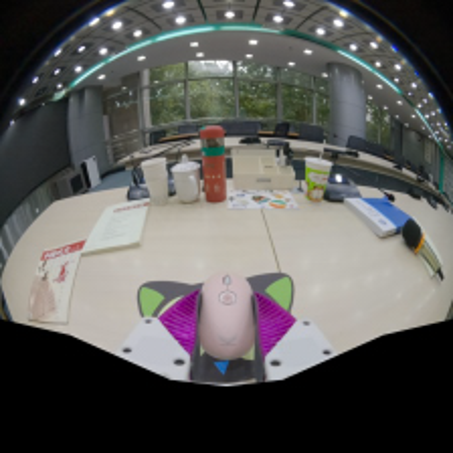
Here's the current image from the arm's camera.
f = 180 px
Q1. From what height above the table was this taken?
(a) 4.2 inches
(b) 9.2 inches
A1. (b) 9.2 inches

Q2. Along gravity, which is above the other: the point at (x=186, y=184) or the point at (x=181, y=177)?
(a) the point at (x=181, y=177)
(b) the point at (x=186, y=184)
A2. (a) the point at (x=181, y=177)

